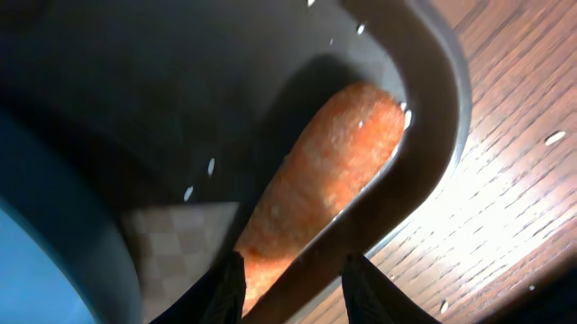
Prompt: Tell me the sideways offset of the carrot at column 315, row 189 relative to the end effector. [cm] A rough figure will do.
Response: 1 cm to the right

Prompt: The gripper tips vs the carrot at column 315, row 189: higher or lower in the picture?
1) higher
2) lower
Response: 2

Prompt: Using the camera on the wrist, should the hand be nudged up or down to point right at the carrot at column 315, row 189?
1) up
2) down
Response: 1

